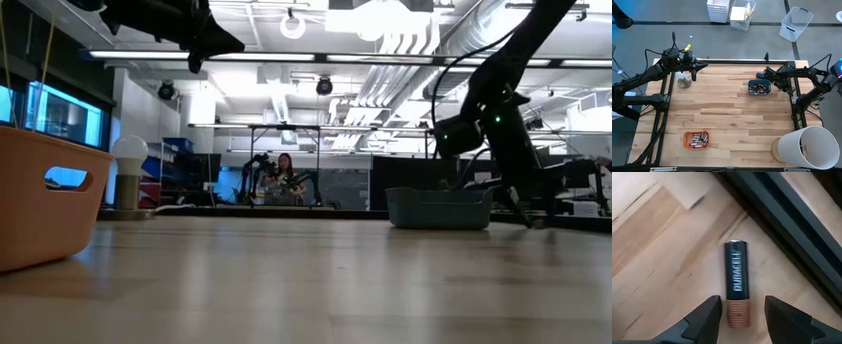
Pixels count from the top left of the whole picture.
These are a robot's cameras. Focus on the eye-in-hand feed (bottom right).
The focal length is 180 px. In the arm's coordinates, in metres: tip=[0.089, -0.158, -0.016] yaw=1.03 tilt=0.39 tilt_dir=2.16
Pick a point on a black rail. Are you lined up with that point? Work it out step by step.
Black rail: pixel (807, 233)
Going straight down, the gripper lands at: (743, 303)
Gap right in the picture ≈ 0.033 m
Gap up in the picture ≈ 0.041 m
Picture right, in the arm's axes = (cos(yaw), sin(yaw)) = (cos(1.03), sin(1.03)) = (0.515, 0.857)
Picture up, in the arm's axes = (-sin(yaw), cos(yaw)) = (-0.857, 0.515)
Move = gap right × picture right + gap up × picture up = 0.033 × (0.515, 0.857) + 0.041 × (-0.857, 0.515) = (-0.018, 0.049) m
Goal = tip + move = (0.089, -0.158) + (-0.018, 0.049) = (0.071, -0.109) m
Length of the move = √((-0.018)² + 0.049²) = 0.052 m
Lined up (within 0.02 m)? 0.052 ≥ 0.02, so no
